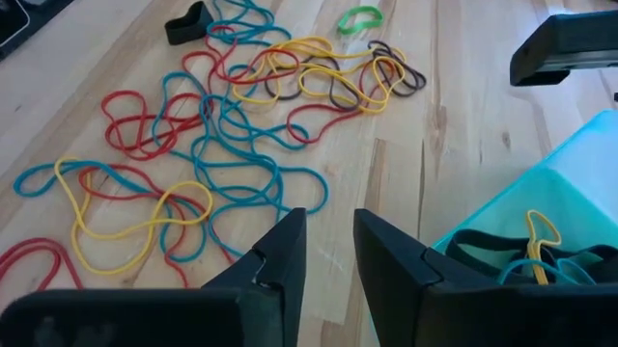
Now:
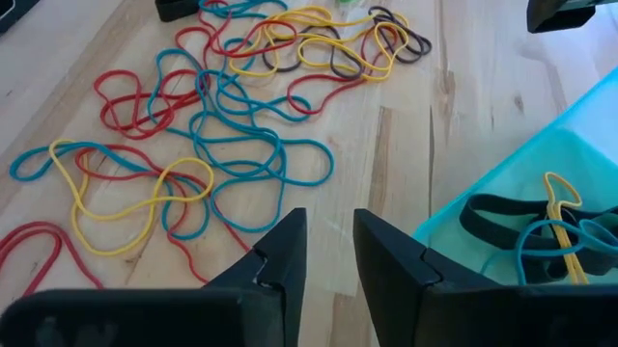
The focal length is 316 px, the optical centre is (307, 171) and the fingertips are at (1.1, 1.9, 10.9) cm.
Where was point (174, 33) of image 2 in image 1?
[181, 56]
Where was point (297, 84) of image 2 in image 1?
[297, 112]
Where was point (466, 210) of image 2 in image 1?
[452, 244]
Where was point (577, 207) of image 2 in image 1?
[556, 246]
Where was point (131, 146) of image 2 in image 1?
[134, 166]
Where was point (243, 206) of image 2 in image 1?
[239, 231]
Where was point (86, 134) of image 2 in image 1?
[91, 152]
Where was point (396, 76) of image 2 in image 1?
[391, 109]
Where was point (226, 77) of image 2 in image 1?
[229, 103]
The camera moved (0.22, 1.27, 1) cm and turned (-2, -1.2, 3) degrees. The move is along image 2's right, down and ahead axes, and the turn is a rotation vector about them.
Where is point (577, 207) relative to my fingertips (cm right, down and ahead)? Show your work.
Match in image 1: (556, 246)
Lens distortion: small
Corrected for the turn = (556, 246) rotated by (2, 1.2, -3) degrees = (568, 222)
Shift in y = 222 - 207 = 15 px
Pixels from centre = 222 - 171 = 51 px
Depth = (focal length * move down - pixels from centre * move ahead) / shift = (316 * 1.27 - 51 * 1) / 15 = (401.32 - 51) / 15 = 350.32 / 15 = 23.4 cm
Right of the camera: about 20.3 cm
Down from the camera: about 2.7 cm
From the fingertips = (right, down, depth) - fingertips = (20.3, 2.7, 23.4) - (1.1, 1.9, 10.9) = (19.2, 0.8, 12.5) cm
Between the fingers? no
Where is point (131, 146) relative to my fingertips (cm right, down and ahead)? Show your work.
Match in image 1: (134, 166)
Lens distortion: small
Corrected for the turn = (134, 166) rotated by (2, 1.2, -3) degrees = (142, 164)
Shift in y = 164 - 146 = 18 px
Pixels from centre = 164 - 171 = -7 px
Depth = (focal length * move down - pixels from centre * move ahead) / shift = (316 * 1.27 - (-7) * 1) / 18 = (401.32 - (-7)) / 18 = 408.32 / 18 = 22.7 cm
Right of the camera = (x - centre x) * depth / focal length = (131 - 307) * 22.7 / 316 = -12.6 cm
Down from the camera = (y - centre y) * depth / focal length = (146 - 171) * 22.7 / 316 = -1.8 cm
From the fingertips = (right, down, depth) - fingertips = (-12.6, -1.8, 22.7) - (1.1, 1.9, 10.9) = (-13.7, -3.7, 11.8) cm
Between the fingers? no
